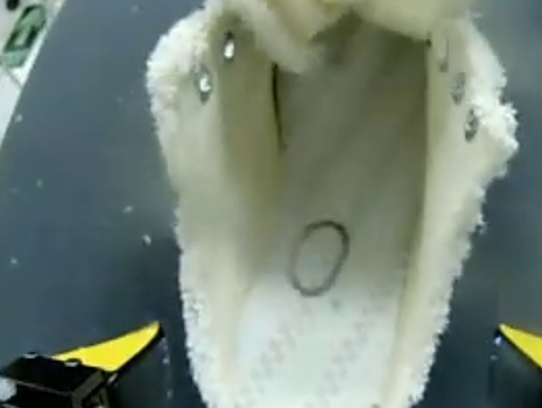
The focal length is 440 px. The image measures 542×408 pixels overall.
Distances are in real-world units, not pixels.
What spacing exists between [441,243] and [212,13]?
90 mm

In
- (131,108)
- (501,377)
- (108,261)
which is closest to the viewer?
(501,377)

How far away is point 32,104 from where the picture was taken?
228 mm

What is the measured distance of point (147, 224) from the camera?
0.650 feet

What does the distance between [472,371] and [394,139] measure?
111 millimetres

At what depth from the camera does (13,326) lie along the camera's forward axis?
7.21 inches

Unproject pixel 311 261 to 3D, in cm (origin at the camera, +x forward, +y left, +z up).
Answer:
(17.5, -1.6, -2.3)

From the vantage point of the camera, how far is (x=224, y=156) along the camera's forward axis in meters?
0.138

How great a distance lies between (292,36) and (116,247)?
123 mm

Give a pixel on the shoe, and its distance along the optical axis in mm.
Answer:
(323,210), 185 mm

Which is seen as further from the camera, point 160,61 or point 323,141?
point 323,141

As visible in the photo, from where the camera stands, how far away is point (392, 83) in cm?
20.5

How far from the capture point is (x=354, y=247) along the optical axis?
0.177 meters

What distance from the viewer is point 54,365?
0.082 metres

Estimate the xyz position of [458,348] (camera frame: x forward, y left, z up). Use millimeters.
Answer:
(170, -79, -64)

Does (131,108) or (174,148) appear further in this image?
(131,108)

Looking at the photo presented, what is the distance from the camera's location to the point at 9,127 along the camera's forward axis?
0.735 feet

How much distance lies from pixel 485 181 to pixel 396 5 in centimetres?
7.4
